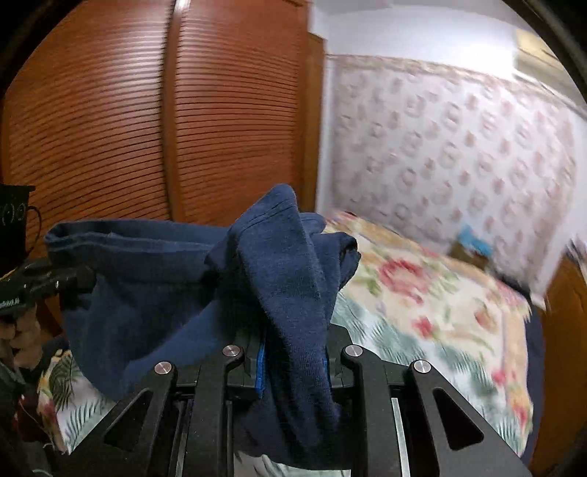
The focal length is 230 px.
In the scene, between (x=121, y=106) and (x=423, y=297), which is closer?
(x=121, y=106)

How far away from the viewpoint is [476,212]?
1.26 meters

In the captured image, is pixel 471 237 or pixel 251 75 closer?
pixel 251 75

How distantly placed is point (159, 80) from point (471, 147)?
1.82 metres

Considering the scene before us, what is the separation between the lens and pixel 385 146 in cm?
156.7

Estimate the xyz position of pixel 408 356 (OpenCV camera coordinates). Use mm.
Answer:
(280, 256, 465)

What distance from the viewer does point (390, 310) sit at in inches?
27.39

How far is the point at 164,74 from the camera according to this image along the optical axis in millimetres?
491

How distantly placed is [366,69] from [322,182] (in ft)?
3.82

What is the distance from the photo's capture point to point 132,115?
1.624ft

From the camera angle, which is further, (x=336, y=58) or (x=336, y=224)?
(x=336, y=58)

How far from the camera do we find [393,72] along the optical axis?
1.24 m

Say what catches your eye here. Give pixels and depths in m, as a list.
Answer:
- orange louvered wardrobe (147, 110): 0.524 m

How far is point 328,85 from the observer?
5.342 ft

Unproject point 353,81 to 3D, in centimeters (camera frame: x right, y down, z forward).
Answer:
(50.8, -142.0, 147.5)

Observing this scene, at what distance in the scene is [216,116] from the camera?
697mm

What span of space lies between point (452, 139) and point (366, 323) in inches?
59.58

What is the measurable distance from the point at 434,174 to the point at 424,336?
1.32 meters
